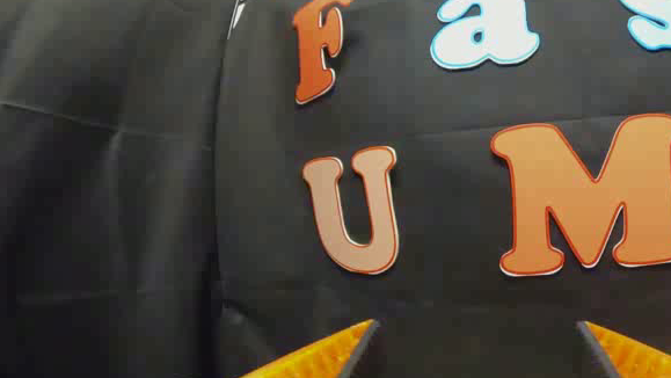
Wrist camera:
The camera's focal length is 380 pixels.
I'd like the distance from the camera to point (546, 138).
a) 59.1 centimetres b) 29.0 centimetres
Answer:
a
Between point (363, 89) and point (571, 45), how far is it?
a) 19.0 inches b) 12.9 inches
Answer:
a
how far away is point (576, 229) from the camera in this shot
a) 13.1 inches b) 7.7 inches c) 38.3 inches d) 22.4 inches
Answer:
d
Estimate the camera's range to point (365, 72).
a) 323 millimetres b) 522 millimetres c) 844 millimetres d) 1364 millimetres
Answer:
c
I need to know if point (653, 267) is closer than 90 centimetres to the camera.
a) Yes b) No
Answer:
a
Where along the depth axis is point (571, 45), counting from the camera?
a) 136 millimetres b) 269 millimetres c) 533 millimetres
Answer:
c
